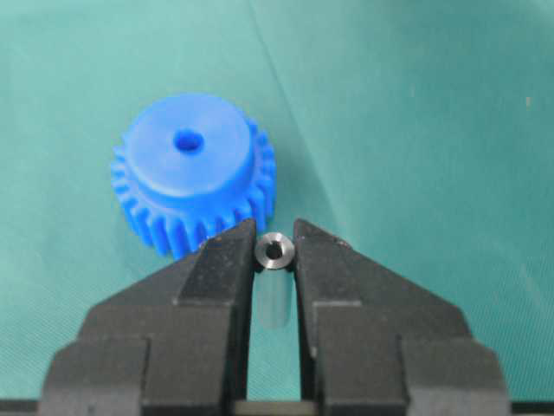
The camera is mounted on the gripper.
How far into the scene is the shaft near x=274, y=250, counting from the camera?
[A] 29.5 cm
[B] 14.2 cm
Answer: B
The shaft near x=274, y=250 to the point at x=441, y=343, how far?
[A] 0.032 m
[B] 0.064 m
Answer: B
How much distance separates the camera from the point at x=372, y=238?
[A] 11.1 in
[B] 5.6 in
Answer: A
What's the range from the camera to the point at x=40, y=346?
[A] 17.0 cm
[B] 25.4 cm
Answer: B
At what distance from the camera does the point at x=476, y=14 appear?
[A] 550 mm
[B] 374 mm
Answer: B
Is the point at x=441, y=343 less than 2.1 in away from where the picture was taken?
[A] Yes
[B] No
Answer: B
